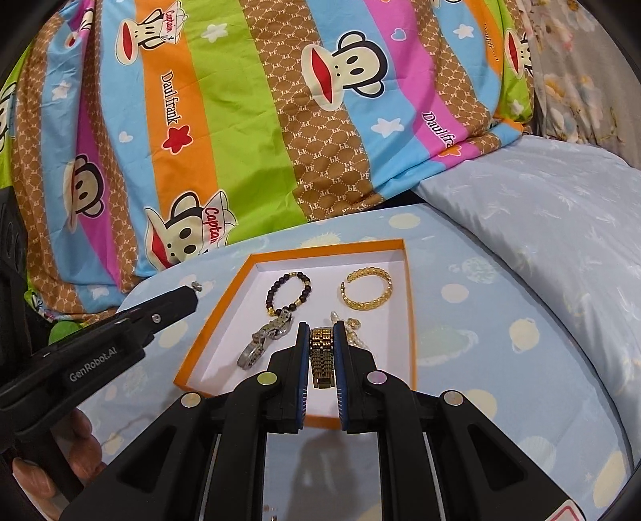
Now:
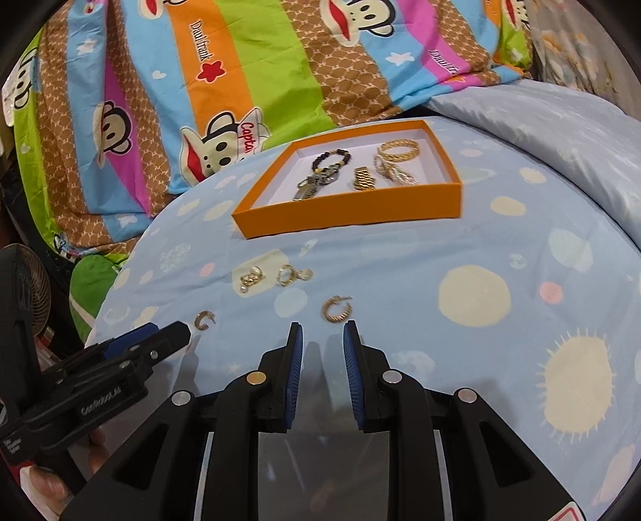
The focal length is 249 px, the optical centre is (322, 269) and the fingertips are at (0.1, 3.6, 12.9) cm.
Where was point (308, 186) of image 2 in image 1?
[254, 348]
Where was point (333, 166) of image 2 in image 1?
[288, 309]
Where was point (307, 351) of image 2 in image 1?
out of view
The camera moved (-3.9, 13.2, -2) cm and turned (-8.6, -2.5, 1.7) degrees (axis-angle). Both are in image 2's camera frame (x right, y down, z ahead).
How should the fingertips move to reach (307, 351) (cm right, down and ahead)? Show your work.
In image 1: out of view, so can't triangulate
Estimated depth ≈ 14.0 cm
Right of the camera ≈ -0.9 cm
Down from the camera ≈ 4.8 cm
From the fingertips = (right, down, depth) − fingertips = (-0.9, 4.8, 14.0) − (0.1, 3.6, 12.9) = (-1.0, 1.2, 1.1) cm
Would the fingertips close on that exact spot? maybe
